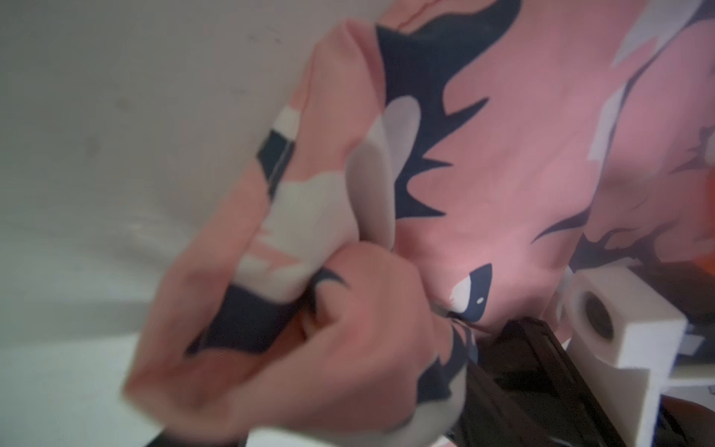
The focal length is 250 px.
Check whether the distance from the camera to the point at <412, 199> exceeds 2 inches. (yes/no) yes
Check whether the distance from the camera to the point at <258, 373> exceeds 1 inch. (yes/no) yes
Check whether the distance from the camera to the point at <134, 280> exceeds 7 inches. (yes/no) no
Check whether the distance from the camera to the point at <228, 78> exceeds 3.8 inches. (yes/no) no
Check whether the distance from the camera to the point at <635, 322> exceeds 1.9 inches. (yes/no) yes
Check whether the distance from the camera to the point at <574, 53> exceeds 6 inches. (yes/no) no
